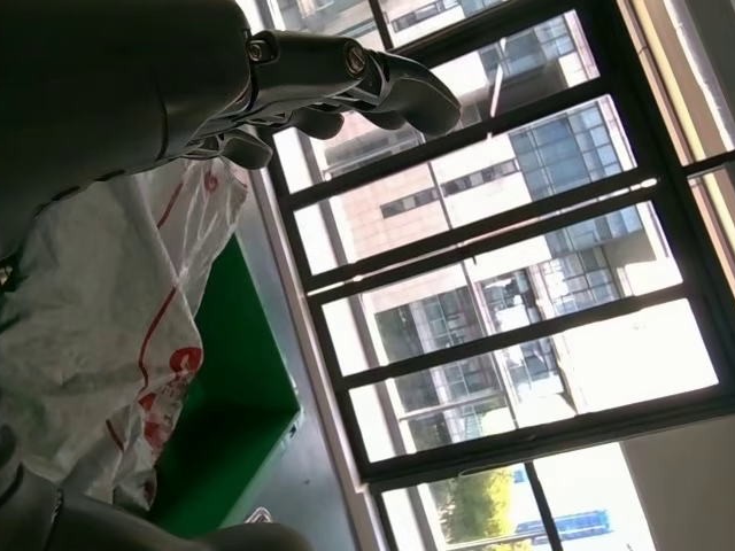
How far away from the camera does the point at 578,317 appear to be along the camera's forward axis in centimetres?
268.5

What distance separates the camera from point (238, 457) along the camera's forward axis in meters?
0.47

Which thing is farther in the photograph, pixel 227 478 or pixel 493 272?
pixel 493 272

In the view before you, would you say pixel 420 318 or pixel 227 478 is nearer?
pixel 227 478

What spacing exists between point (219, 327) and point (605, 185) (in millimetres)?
2607

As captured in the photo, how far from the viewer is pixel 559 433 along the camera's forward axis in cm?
268.3

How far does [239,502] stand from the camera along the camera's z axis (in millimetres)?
398

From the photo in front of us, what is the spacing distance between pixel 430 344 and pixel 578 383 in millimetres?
783

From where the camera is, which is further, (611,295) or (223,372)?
(611,295)

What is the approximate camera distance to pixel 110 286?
319mm

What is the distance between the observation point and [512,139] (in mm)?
2803

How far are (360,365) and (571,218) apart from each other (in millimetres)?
1407

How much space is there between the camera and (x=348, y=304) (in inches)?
116.30

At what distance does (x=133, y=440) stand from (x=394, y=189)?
266.7cm

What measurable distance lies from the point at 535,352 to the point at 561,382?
19.6 centimetres

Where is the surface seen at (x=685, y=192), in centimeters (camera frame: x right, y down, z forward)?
(156.3, -41.1, 258.3)

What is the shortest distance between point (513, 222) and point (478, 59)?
0.94 meters

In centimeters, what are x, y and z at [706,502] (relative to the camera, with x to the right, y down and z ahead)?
(166.1, 111.7, 256.0)

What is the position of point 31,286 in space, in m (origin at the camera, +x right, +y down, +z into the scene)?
(-0.203, 0.007, 0.283)

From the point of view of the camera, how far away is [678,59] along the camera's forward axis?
8.663 ft

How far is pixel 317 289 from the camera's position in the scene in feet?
9.77
